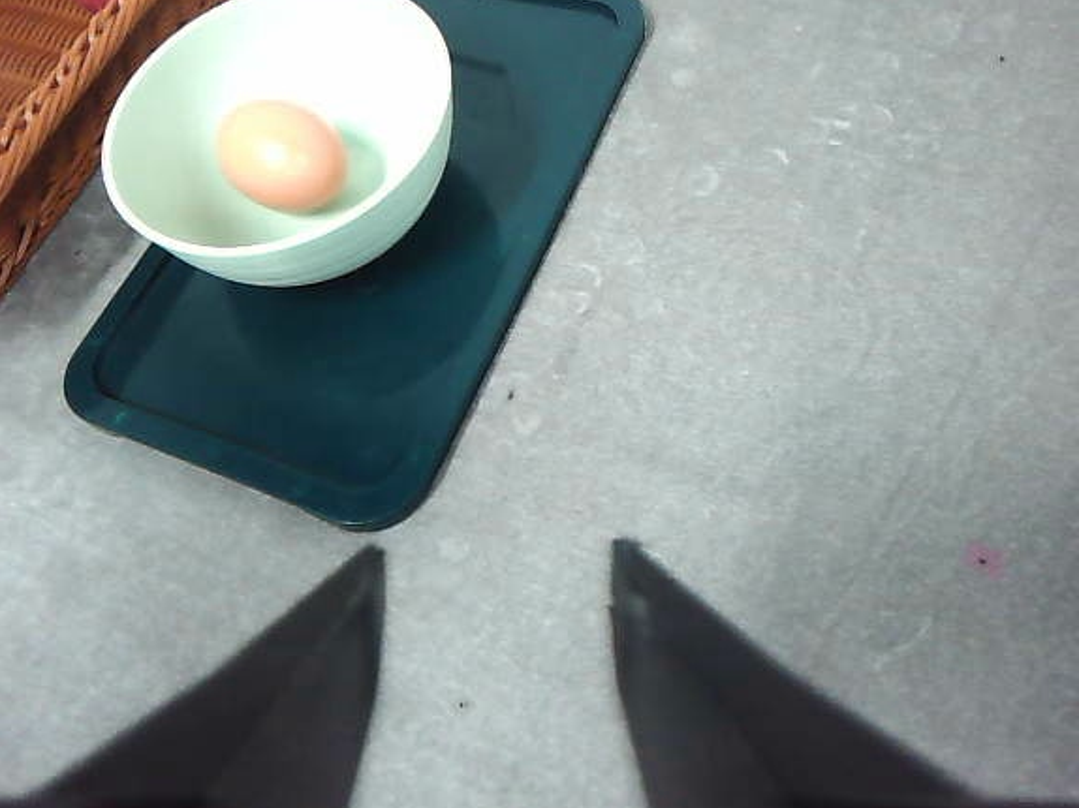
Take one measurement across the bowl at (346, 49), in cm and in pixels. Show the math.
Physical size ≈ 12.5 cm
Opposite edges: (106, 131), (450, 131)
Size in the image = 450 - 106 = 344 px
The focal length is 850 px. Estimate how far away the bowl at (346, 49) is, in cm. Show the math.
Depth = focal length × physical size / size in the image = 850 × 12.5 / 344 = 30.9 cm
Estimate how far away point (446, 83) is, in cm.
29.2
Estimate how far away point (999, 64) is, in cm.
33.7
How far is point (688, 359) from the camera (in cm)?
30.4
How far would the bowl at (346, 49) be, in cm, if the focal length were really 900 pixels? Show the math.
Depth = focal length × physical size / size in the image = 900 × 12.5 / 344 = 32.7 cm
